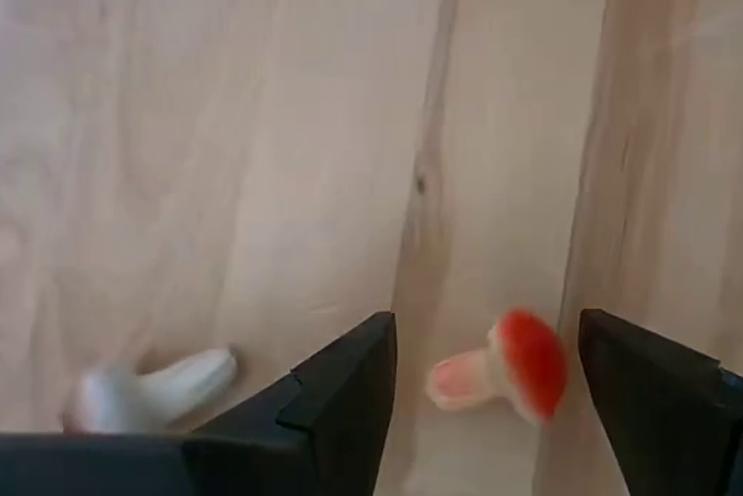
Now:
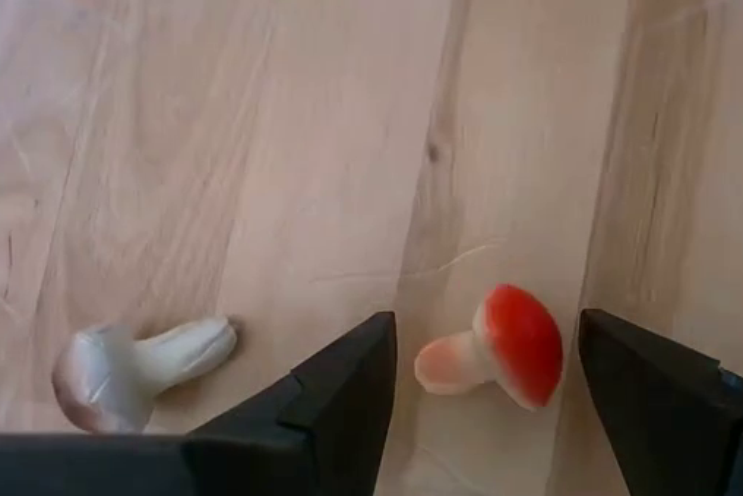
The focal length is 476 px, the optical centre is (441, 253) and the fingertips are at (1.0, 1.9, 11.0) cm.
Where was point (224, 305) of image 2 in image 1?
[223, 333]
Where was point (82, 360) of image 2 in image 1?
[92, 399]
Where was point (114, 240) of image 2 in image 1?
[109, 274]
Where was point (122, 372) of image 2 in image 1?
[131, 408]
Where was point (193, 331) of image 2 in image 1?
[198, 364]
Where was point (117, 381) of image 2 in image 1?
[127, 416]
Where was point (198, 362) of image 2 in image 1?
[204, 394]
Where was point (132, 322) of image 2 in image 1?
[130, 354]
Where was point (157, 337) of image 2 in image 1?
[161, 371]
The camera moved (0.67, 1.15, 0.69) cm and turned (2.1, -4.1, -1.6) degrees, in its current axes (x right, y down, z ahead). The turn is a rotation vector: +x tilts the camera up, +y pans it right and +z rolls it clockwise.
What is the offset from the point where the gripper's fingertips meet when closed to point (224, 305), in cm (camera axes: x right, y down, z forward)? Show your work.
Same point in image 1: (223, 333)
Lens distortion: small
Corrected for the turn = (223, 333) rotated by (-2.1, 4.1, 1.6) degrees = (259, 343)
Disparity in y = 343 - 305 = 38 px
Pixels from centre = 343 - 253 = 90 px
Depth = (focal length · move down - pixels from centre · move ahead) / disparity = (476 · 1.15 - 90 · 0.69) / 38 = (547.4 - 62.1) / 38 = 485.3 / 38 = 12.8 cm
Right of the camera = (x - centre x) · depth / focal length = (224 - 441) · 12.8 / 476 = -5.8 cm
Down from the camera = (y - centre y) · depth / focal length = (305 - 253) · 12.8 / 476 = 1.4 cm
From the fingertips = (right, down, depth) - fingertips = (-5.8, 1.4, 12.8) - (1.0, 1.9, 11.0) = (-6.8, -0.5, 1.8) cm
If I closed now, would that point be between the fingertips? no
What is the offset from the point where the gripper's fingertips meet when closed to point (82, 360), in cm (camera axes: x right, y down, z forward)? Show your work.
Same point in image 1: (92, 399)
Lens distortion: small
Corrected for the turn = (92, 399) rotated by (-2.1, 4.1, 1.6) degrees = (134, 402)
Disparity in x = 134 - 82 = 52 px
Pixels from centre = 134 - 441 = -307 px
Depth = (focal length · move right - pixels from centre · move ahead) / disparity = (476 · 0.67 - (-307) · 0.69) / 52 = (318.92 - (-211.83)) / 52 = 530.75 / 52 = 10.2 cm
Right of the camera = (x - centre x) · depth / focal length = (82 - 441) · 10.2 / 476 = -7.7 cm
Down from the camera = (y - centre y) · depth / focal length = (360 - 253) · 10.2 / 476 = 2.3 cm
From the fingertips = (right, down, depth) - fingertips = (-7.7, 2.3, 10.2) - (1.0, 1.9, 11.0) = (-8.7, 0.4, -0.8) cm
If I closed now, would that point be between the fingertips? no
